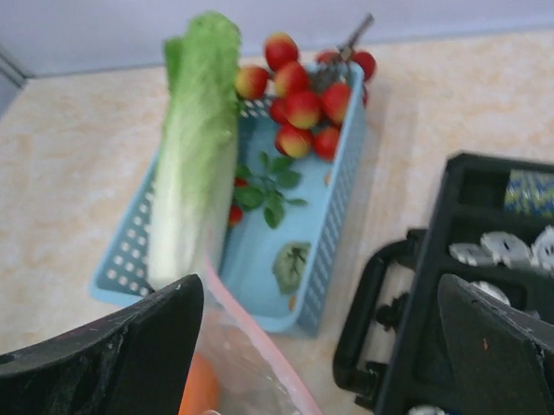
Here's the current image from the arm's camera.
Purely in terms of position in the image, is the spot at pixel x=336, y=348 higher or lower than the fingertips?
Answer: lower
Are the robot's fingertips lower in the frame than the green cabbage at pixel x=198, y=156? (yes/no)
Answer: yes
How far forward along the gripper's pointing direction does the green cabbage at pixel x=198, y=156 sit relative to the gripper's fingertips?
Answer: 22.8 centimetres
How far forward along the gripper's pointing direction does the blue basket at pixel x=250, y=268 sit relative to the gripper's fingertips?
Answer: 16.6 centimetres
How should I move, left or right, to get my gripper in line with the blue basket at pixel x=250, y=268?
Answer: left
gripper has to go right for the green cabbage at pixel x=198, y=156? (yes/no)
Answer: no
